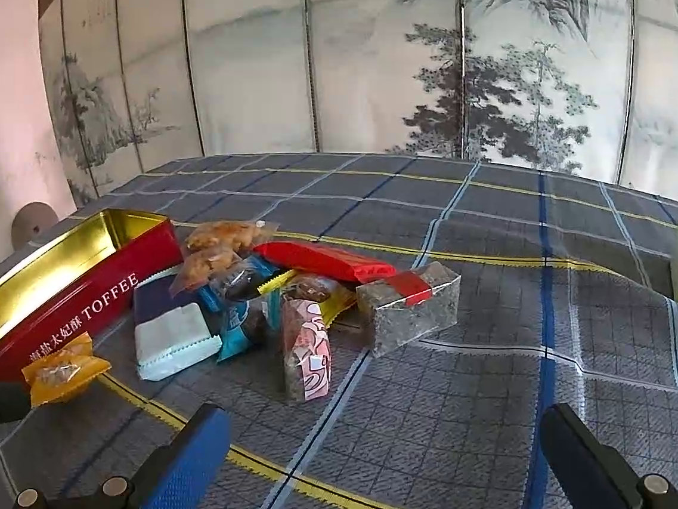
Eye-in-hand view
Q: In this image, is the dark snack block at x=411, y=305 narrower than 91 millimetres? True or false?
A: True
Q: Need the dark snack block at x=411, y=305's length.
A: Roughly 62 millimetres
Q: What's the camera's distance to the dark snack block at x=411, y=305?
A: Roughly 209 millimetres
